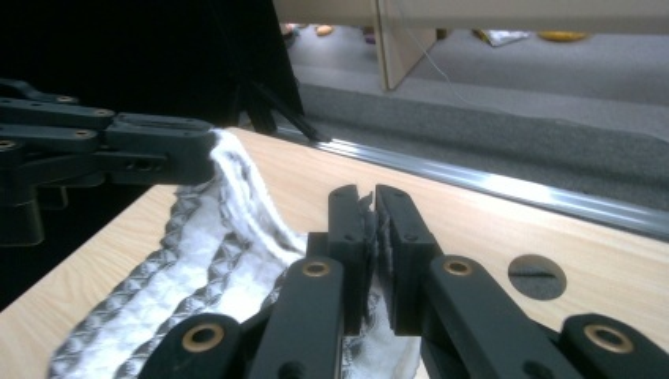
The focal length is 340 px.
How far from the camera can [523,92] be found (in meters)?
1.495

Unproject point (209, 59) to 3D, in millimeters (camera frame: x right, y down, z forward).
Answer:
(-479, -499, 1311)

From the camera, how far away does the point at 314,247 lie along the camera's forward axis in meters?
0.087

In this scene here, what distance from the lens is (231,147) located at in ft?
0.481

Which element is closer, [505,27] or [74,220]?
[74,220]

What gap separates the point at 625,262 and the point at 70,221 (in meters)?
1.314

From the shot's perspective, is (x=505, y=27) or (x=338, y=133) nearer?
(x=505, y=27)

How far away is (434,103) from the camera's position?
156.7 centimetres

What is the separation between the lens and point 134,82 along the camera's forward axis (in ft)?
3.593

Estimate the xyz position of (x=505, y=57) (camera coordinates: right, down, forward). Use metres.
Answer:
(0.859, -0.657, 1.704)

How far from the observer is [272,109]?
5.141 ft

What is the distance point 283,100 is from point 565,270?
4.308ft

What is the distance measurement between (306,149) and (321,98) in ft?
4.434

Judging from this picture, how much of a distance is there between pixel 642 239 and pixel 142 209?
2.046ft

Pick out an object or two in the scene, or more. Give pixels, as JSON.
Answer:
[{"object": "cloth", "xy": [220, 237]}]

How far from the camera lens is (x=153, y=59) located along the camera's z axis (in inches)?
44.54

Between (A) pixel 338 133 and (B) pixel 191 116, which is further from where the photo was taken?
(A) pixel 338 133

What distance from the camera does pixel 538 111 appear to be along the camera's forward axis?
4.567ft
